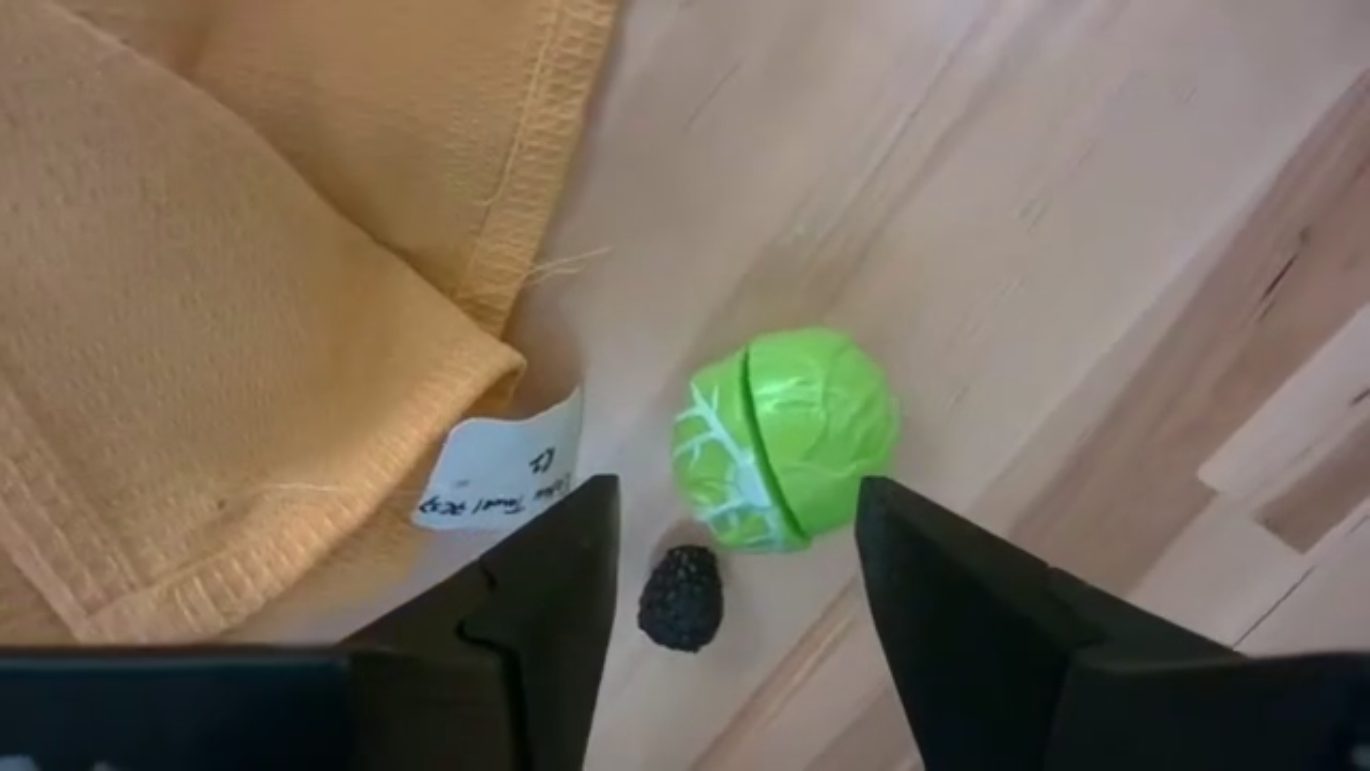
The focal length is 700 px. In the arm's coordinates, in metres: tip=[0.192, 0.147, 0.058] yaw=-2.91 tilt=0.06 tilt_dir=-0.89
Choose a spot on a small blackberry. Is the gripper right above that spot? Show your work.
Small blackberry: pixel (683, 596)
Where the gripper would land: (745, 435)
Offset right in the image: about -0.014 m
Offset up in the image: about -0.054 m
Image right, in the arm's axes = (cos(yaw), sin(yaw)) = (cos(-2.91), sin(-2.91)) = (-0.973, -0.230)
Image up, in the arm's axes = (-sin(yaw), cos(yaw)) = (0.230, -0.973)
Move = offset right * image right + offset up * image up = -0.014 * (-0.973, -0.230) + (-0.054) * (0.230, -0.973) = (0.001, 0.056) m
Goal = tip + move = (0.192, 0.147) + (0.001, 0.056) = (0.193, 0.203) m
Length of the move = sqrt(0.001^2 + 0.056^2) = 0.056 m
Lined up (within 0.02 m)? 0.056 >= 0.02, so no
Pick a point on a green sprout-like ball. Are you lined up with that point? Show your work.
Green sprout-like ball: pixel (786, 437)
Where the gripper would land: (745, 435)
Offset right in the image: about 0.008 m
Offset up in the image: about 0.000 m
Image right, in the arm's axes = (cos(yaw), sin(yaw)) = (cos(-2.91), sin(-2.91)) = (-0.973, -0.230)
Image up, in the arm's axes = (-sin(yaw), cos(yaw)) = (0.230, -0.973)
Move = offset right * image right + offset up * image up = 0.008 * (-0.973, -0.230) + 0.000 * (0.230, -0.973) = (-0.008, -0.002) m
Goal = tip + move = (0.192, 0.147) + (-0.008, -0.002) = (0.184, 0.145) m
Length of the move = sqrt((-0.008)^2 + (-0.002)^2) = 0.008 m
Lined up (within 0.02 m)? 0.008 < 0.02, so yes
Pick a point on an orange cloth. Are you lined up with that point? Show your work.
Orange cloth: pixel (236, 279)
Where the gripper would land: (745, 435)
Offset right in the image: about -0.095 m
Offset up in the image: about 0.033 m
Image right, in the arm's axes = (cos(yaw), sin(yaw)) = (cos(-2.91), sin(-2.91)) = (-0.973, -0.230)
Image up, in the arm's axes = (-sin(yaw), cos(yaw)) = (0.230, -0.973)
Move = offset right * image right + offset up * image up = -0.095 * (-0.973, -0.230) + 0.033 * (0.230, -0.973) = (0.100, -0.010) m
Goal = tip + move = (0.192, 0.147) + (0.100, -0.010) = (0.292, 0.137) m
Length of the move = sqrt(0.100^2 + (-0.010)^2) = 0.100 m
Lined up (within 0.02 m)? 0.100 >= 0.02, so no
